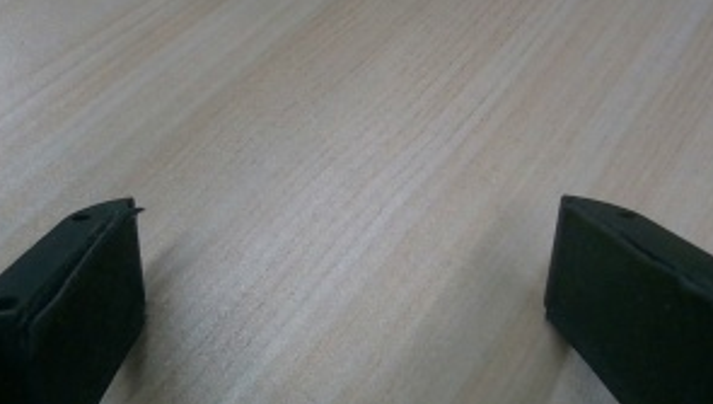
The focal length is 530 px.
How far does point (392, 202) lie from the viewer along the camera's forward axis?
0.119 meters

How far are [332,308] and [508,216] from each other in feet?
0.147

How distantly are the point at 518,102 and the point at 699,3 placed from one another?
0.226 feet

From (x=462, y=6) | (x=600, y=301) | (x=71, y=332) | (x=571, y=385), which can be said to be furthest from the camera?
(x=462, y=6)

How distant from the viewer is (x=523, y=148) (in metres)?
0.129

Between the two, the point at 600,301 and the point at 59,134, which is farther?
the point at 59,134

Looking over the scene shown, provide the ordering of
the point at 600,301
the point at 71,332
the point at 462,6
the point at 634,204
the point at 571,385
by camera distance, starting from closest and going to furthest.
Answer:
the point at 71,332
the point at 600,301
the point at 571,385
the point at 634,204
the point at 462,6

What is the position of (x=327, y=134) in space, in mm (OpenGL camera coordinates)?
(-7, 16, -125)

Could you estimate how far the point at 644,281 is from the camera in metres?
0.075

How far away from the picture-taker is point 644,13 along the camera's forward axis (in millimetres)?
154

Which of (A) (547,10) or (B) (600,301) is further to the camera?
(A) (547,10)

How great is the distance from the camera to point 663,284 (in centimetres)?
7.2

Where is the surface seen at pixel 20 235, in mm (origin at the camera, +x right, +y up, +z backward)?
(-72, -7, -105)

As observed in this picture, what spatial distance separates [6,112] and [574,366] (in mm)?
138

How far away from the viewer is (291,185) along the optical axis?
0.387 ft

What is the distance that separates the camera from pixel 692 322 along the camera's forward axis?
68 millimetres

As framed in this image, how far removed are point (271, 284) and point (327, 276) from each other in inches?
0.45

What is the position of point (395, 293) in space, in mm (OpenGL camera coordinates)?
(8, -19, -109)

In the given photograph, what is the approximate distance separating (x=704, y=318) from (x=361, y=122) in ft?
0.264

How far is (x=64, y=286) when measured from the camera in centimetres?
5.9

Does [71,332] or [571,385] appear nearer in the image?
[71,332]

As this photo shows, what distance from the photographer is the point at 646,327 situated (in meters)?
0.075
